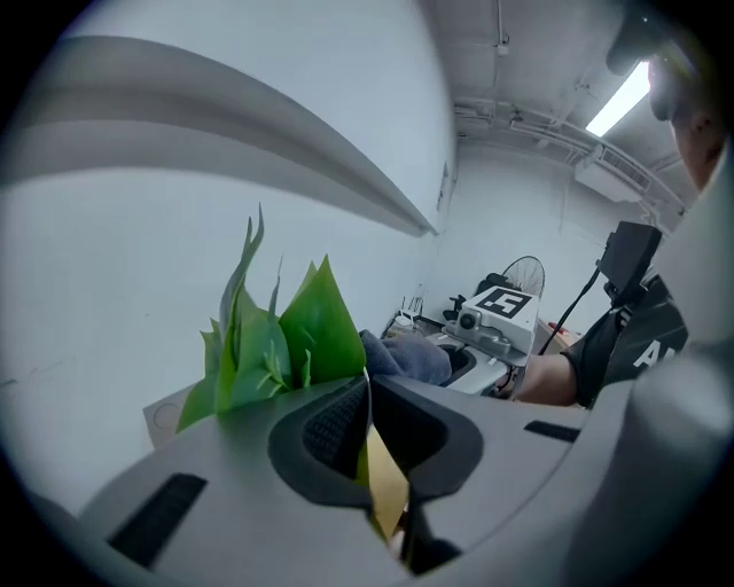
Prompt: How far is the leaves located at (287, 343) from where the picture was taken?
Response: Around 10.9 cm

Prompt: I'm checking: the surface at (431, 290) further than 100 cm from the camera? Write 1 for yes and 0 for no.
Response: 1

Prompt: The surface at (391, 170) is further than the surface at (418, 405) by how much?
Response: Around 56.1 cm

Prompt: Guess how far the surface at (364, 192) is from the lens.
Response: Around 78.4 cm

Prompt: Distance from the leaves located at (287, 343) to the surface at (418, 405)?
Response: Around 8.9 cm

Prompt: Please tell me whether the surface at (494, 368) or the surface at (447, 157) is farther from the camera.
Response: The surface at (447, 157)

Prompt: In this picture, how far from the camera is the surface at (473, 242)?
Response: Around 230.4 cm

Prompt: In the actual world, the surface at (364, 192) is how far from the surface at (431, 290)?
Response: Around 219.4 cm

